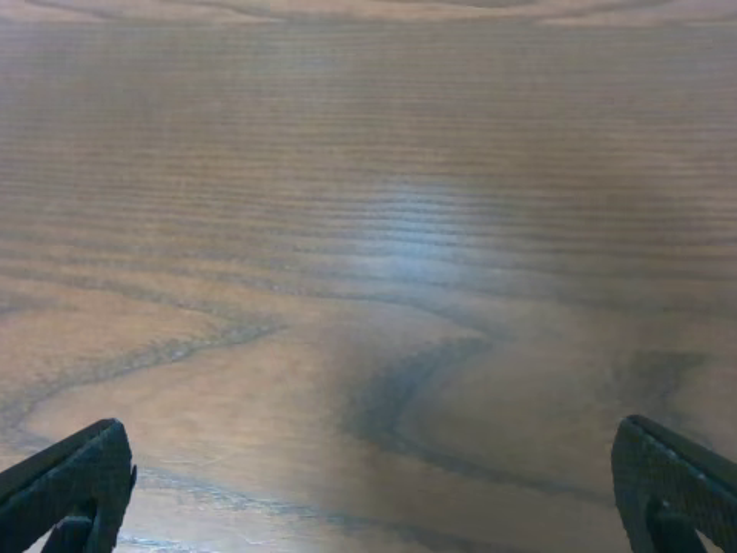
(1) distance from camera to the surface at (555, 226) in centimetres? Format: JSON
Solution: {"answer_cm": 20.9}
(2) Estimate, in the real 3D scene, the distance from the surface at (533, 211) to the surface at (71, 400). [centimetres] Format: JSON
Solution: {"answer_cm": 19.9}
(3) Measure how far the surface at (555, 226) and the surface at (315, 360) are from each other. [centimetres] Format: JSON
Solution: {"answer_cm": 11.3}
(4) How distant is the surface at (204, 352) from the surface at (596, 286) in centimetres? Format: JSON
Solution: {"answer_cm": 15.5}
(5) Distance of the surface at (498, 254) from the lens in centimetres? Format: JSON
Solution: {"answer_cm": 20.5}
